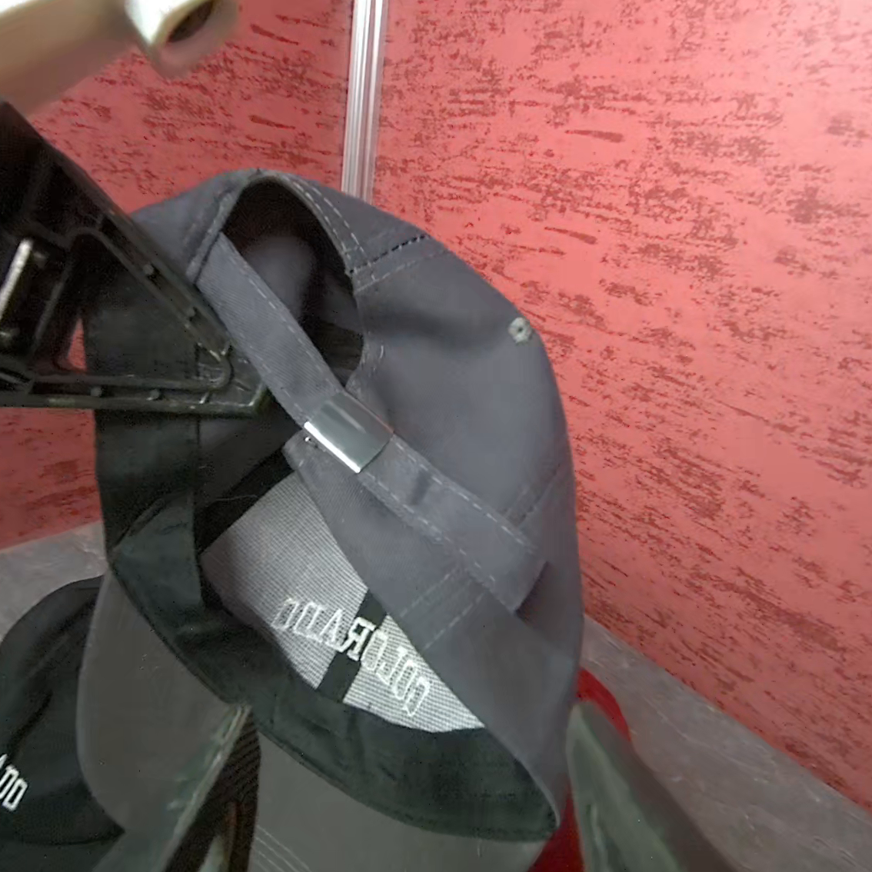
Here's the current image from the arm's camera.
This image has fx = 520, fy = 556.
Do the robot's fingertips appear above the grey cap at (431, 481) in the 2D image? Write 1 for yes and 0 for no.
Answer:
0
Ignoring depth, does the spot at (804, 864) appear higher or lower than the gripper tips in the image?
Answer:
lower
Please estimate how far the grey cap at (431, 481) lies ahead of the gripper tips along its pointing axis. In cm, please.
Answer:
7.3 cm
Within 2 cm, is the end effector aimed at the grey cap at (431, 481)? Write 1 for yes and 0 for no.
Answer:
1
